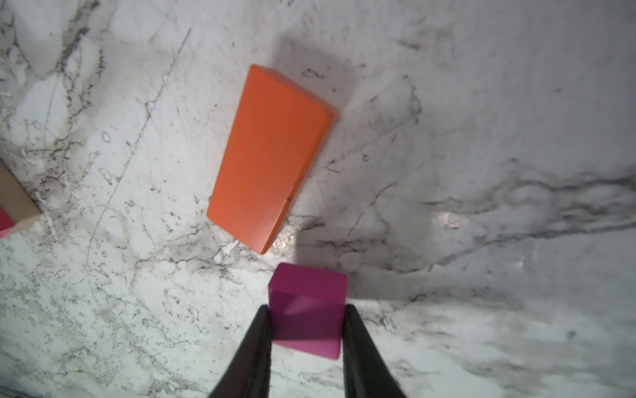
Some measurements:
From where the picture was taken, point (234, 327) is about 14 cm away.
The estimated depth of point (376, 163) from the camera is 8 cm.
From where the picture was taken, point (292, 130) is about 7 cm away.
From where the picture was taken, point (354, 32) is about 7 cm away.
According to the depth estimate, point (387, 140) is 8 cm from the camera.
